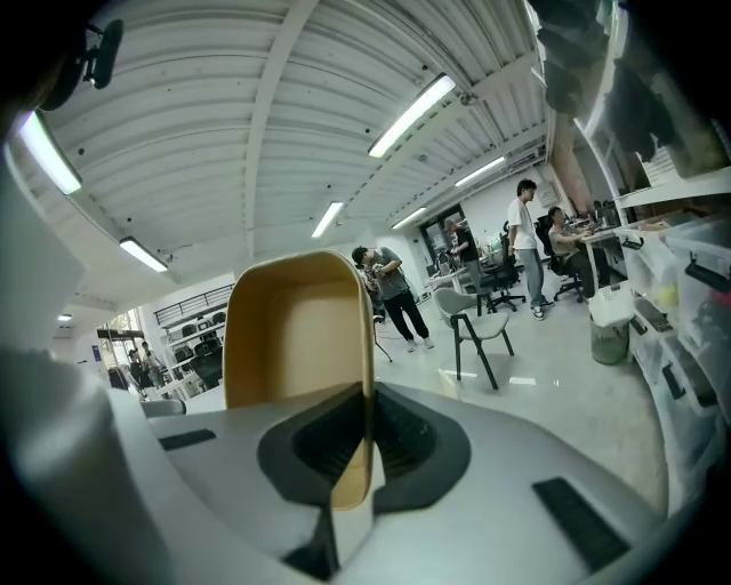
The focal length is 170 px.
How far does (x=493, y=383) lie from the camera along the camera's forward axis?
41.69 inches

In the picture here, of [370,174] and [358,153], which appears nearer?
[358,153]

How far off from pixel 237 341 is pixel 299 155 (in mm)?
2657

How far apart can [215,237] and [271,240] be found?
1342 millimetres

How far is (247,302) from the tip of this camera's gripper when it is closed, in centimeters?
10.9

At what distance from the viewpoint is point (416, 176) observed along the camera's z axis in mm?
3296

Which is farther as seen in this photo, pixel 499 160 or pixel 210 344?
pixel 499 160

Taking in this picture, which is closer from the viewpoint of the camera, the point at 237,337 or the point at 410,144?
the point at 237,337

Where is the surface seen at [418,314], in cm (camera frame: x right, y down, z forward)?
(67.1, 24.8, 228.3)

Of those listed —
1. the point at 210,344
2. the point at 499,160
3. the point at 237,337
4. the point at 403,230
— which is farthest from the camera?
the point at 403,230

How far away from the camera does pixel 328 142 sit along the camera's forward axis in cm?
175.9

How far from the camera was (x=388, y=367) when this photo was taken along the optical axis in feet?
7.059

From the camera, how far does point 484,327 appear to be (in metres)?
1.201

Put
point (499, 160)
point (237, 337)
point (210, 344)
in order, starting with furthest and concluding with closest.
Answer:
point (499, 160)
point (210, 344)
point (237, 337)

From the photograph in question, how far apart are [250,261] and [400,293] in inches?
151.81

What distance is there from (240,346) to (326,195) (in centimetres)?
353.4

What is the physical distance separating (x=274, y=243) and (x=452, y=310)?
423.2 cm

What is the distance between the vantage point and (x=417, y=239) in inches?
211.56

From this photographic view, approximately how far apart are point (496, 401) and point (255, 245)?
4.809 m

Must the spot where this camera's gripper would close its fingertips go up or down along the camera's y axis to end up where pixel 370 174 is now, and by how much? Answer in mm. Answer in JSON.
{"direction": "up", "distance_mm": 2283}

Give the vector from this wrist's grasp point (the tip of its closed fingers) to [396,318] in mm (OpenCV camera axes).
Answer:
(396, 251, 2277)

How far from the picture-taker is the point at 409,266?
527.1cm

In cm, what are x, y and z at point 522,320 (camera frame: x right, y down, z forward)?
(194.6, 30.4, 175.8)

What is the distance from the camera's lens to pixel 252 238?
296.4 cm

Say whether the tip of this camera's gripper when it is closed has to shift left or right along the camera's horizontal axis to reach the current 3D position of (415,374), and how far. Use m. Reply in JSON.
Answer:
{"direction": "right", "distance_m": 0.509}

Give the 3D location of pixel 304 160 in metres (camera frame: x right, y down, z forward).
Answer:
(-0.884, -1.860, 1.923)

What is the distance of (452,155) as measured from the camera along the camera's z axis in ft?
9.035
